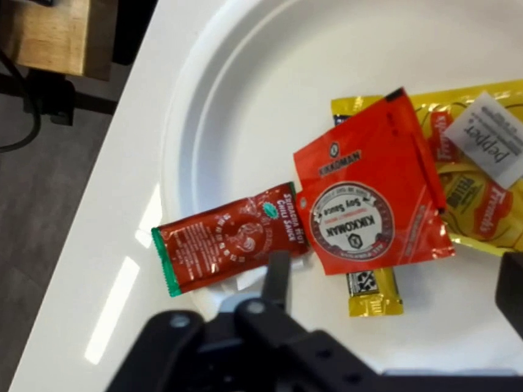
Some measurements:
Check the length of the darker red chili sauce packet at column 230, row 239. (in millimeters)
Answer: 74mm
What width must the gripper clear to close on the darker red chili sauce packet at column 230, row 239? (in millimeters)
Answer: 35mm
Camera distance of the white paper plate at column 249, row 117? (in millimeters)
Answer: 233mm
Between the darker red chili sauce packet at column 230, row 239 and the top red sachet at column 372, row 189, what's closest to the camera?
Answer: the top red sachet
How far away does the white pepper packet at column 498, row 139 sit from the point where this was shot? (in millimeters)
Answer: 196mm
